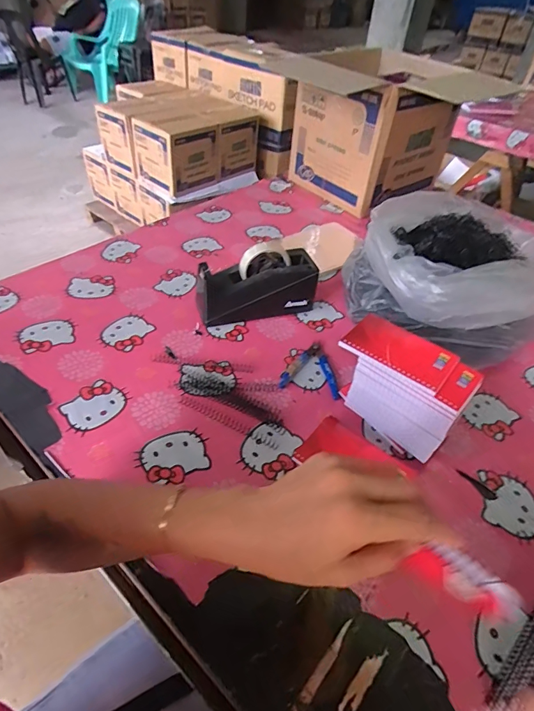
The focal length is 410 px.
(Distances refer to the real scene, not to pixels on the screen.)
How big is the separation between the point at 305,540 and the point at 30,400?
1.554 ft

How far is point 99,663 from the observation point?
0.519 m

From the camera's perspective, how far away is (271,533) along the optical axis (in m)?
0.269

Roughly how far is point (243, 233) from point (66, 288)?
41.1 centimetres

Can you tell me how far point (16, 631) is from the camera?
112.9 cm

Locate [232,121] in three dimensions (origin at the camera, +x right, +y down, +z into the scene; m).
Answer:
(-0.208, -1.400, 2.464)

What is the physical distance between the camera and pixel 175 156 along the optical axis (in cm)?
213.8

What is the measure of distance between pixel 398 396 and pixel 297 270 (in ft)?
0.960

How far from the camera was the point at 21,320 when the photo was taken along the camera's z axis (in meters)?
0.687

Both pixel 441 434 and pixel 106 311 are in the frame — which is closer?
pixel 441 434

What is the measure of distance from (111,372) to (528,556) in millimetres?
587

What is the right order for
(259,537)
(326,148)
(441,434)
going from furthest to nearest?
1. (326,148)
2. (441,434)
3. (259,537)

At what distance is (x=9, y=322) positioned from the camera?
2.242 feet

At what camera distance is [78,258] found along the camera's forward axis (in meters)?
0.838

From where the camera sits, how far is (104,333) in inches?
26.63

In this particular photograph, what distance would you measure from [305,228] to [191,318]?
1.447 ft

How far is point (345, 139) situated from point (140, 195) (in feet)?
5.595

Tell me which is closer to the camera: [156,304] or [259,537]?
[259,537]

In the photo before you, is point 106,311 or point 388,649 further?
point 106,311

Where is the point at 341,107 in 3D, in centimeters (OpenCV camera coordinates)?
(18.1, -60.3, 100.2)

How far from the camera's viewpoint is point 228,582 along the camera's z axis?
429 mm

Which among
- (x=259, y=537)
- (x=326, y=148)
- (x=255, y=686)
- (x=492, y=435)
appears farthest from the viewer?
(x=326, y=148)

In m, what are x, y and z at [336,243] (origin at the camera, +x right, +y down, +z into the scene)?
(0.177, -0.286, 1.051)
